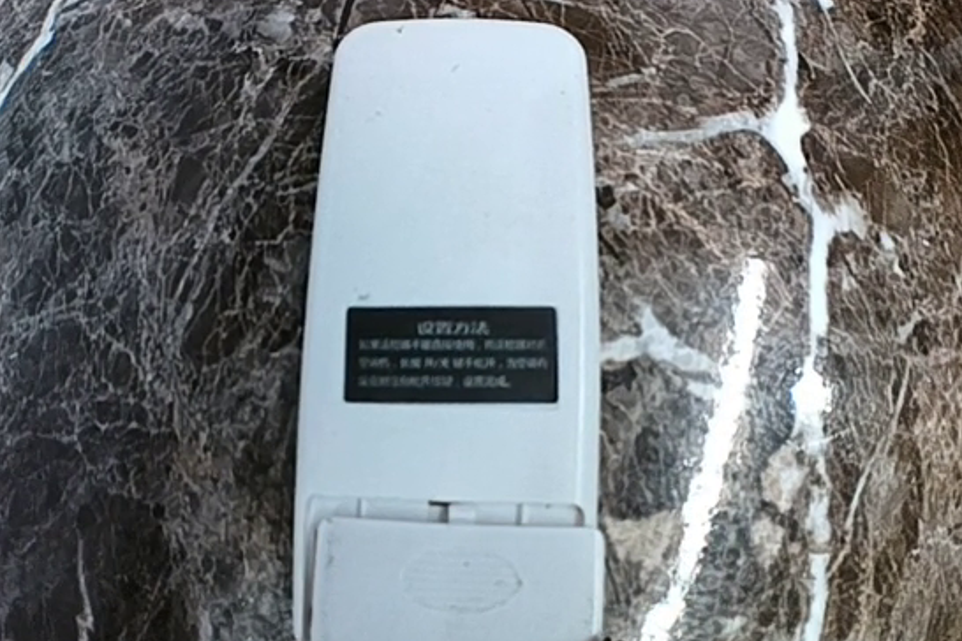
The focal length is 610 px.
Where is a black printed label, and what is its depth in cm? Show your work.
Location: (413, 354)
Edge pixels: (347, 354), (555, 354)
Size in pixels = 555 − 347 = 208 px
True size ≈ 3.6 cm
Depth = focal length × true size / size in pixels = 610 × 3.6 / 208 = 10.6 cm
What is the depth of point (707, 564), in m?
0.113
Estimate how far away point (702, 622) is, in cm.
11.1
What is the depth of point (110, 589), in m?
0.117
